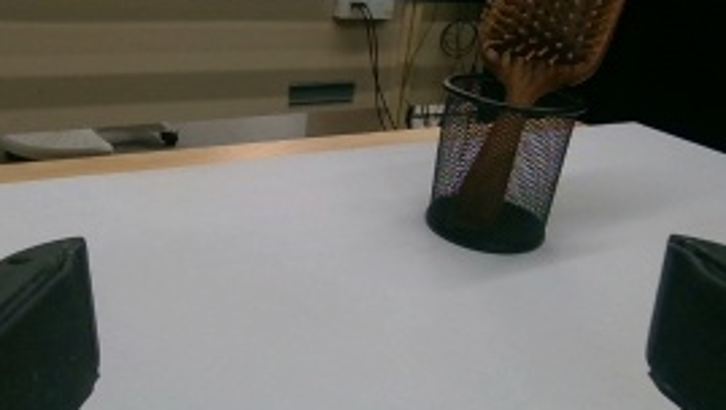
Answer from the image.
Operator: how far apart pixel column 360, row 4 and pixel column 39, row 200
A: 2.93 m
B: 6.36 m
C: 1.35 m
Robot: C
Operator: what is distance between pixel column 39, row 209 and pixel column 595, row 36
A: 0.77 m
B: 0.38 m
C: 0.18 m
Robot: B
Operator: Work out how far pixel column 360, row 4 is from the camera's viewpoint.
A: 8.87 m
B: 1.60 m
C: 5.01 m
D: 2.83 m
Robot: B
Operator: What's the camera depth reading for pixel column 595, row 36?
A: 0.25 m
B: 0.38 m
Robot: B
